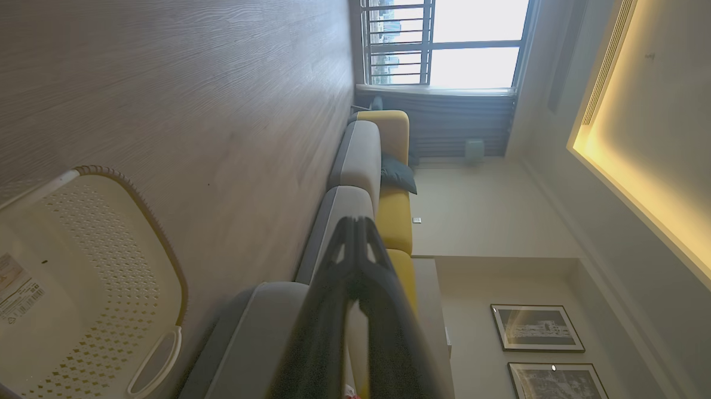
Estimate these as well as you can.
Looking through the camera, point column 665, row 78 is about 231 cm away.
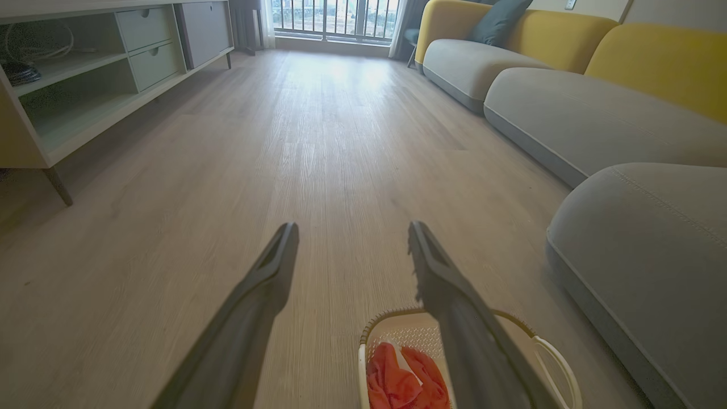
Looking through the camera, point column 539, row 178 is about 123 cm away.
